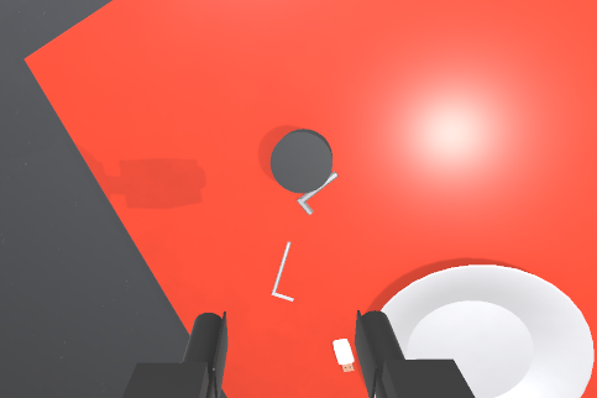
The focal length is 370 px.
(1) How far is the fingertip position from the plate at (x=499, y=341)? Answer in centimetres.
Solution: The fingertips are 34.9 cm from the plate at (x=499, y=341).
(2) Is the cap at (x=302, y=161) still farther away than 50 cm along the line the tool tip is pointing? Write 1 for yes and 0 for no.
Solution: 0
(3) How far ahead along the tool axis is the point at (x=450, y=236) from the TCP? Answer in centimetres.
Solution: Around 21.1 cm to go.
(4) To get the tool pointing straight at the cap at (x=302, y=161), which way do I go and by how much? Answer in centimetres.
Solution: Approximately 1.8 cm to the right and 1.0 cm up.
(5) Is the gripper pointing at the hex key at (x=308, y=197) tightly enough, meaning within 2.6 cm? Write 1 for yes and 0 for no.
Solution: 0
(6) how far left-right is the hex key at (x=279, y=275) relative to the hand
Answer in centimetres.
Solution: Best guess: 0.2 cm to the left.
